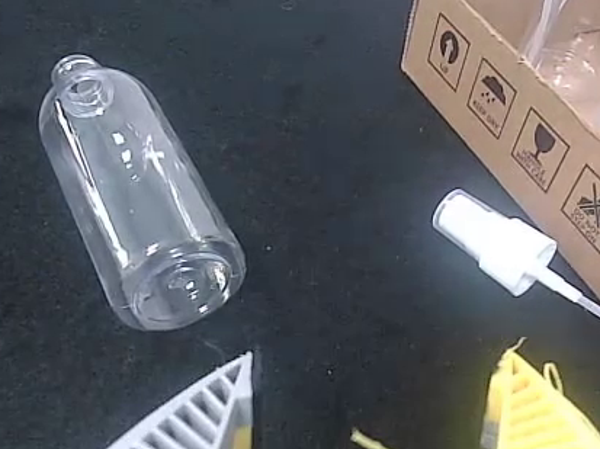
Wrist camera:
Query: With the gripper camera fixed, should the bottle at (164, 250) be shifted right or left to centre it horizontally?
A. right B. left
Result: A.
Query: From this view, does the bottle appear narrower than 1 inch?
A. No B. Yes
Result: A.
